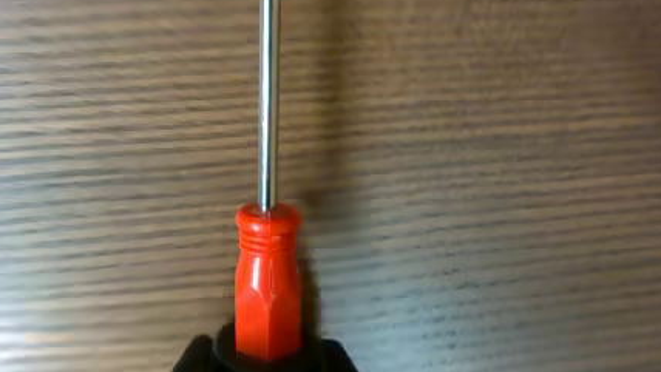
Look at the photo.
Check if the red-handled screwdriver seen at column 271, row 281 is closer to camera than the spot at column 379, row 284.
Yep

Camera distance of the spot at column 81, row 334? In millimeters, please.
Approximately 96 millimetres

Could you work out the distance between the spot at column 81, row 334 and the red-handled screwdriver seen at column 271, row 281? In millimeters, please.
Approximately 46 millimetres

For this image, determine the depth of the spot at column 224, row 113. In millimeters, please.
Approximately 86 millimetres

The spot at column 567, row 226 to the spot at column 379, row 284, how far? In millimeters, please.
Approximately 38 millimetres

